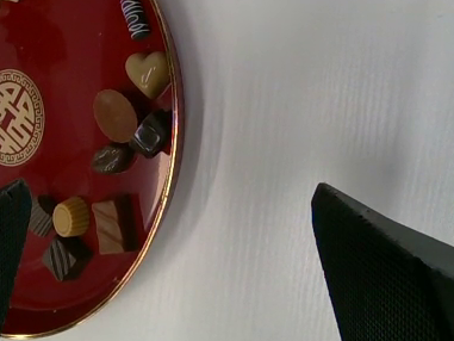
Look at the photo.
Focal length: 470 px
[request] If the camera had to dodge the red plate at 63,36, which way should it dodge, left or right?
[reply] Right.
[request] Hit the gold emblem from its left side, as seen in the image: would it move toward the picture's middle?
[reply] Yes.
